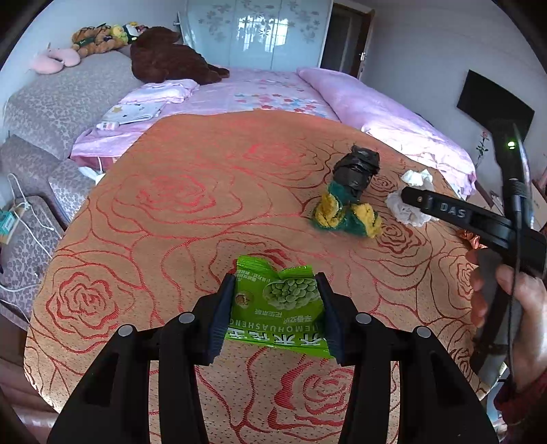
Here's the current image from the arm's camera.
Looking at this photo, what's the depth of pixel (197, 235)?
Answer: 6.4 inches.
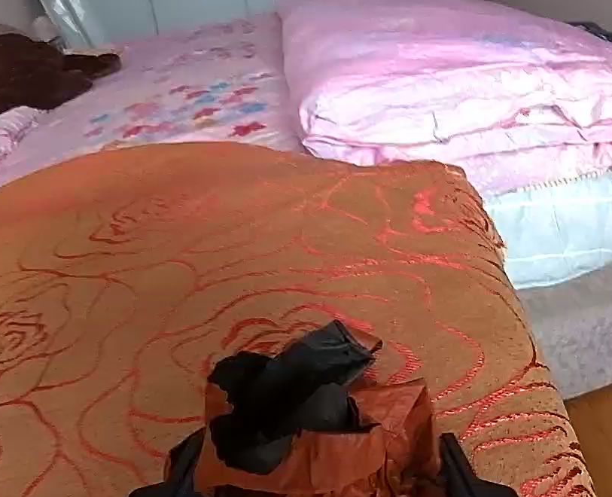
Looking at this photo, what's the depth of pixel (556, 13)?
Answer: 90.9 inches.
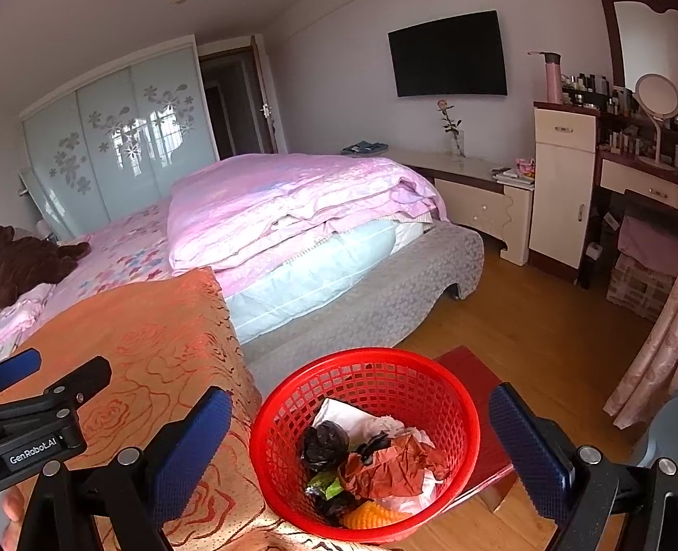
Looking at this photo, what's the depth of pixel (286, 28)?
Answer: 113.5 inches.
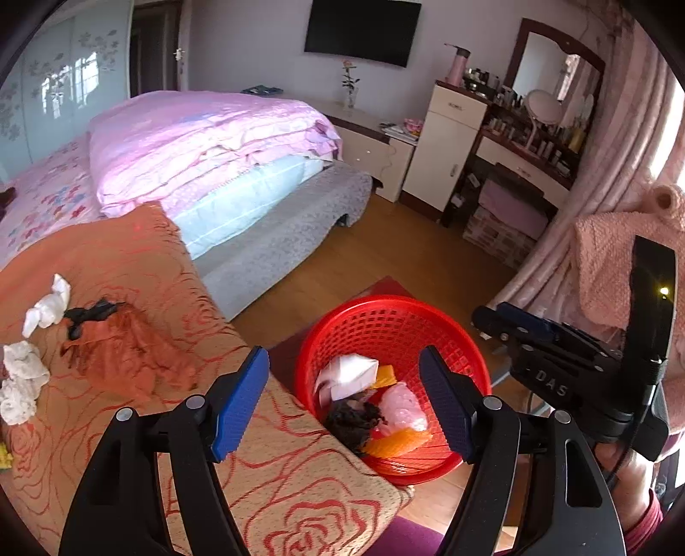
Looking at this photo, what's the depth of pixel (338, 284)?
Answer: 40.6 inches.
